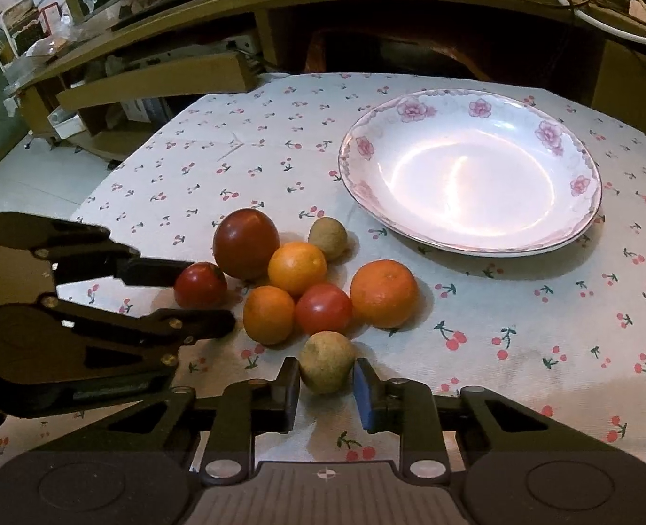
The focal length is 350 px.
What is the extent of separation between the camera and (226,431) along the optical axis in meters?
0.068

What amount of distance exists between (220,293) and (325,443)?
0.353 ft

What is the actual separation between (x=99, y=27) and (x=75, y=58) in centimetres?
50.4

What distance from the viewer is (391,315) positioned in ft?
0.559

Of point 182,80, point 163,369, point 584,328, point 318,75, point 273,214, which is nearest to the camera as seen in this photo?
point 163,369

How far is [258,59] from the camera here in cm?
42.6

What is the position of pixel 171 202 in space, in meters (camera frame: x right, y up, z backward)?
(-0.138, 0.056, -0.295)

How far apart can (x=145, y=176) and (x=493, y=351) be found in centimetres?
35.4

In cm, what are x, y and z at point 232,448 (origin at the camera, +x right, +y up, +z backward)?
(-1.8, -3.7, -6.1)

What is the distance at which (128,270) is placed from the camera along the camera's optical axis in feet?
0.594

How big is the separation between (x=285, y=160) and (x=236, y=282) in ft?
0.418

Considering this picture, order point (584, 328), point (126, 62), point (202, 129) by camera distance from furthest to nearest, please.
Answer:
1. point (126, 62)
2. point (202, 129)
3. point (584, 328)

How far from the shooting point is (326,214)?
248mm

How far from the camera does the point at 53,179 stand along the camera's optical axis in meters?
1.048

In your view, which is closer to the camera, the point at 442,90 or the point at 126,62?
the point at 442,90

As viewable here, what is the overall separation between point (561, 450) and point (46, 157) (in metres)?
1.914

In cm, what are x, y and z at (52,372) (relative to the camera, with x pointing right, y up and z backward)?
(-9.5, -3.7, -9.1)

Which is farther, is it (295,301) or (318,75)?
(318,75)

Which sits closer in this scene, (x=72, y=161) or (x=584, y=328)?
(x=584, y=328)

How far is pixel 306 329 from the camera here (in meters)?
0.182

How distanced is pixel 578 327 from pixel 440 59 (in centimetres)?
36.2

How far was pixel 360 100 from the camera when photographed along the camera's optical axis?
34.3 cm

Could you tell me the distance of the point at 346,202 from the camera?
24.9cm
